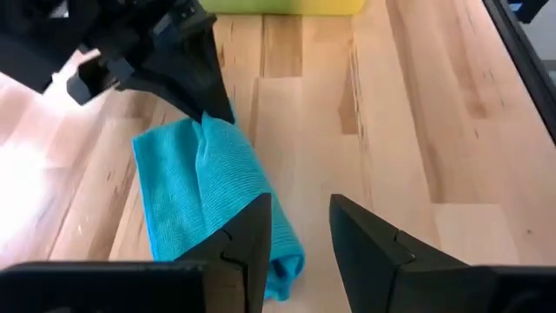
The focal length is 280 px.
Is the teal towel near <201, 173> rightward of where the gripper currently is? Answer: no
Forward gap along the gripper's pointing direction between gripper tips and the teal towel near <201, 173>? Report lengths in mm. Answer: Estimated 81 millimetres.
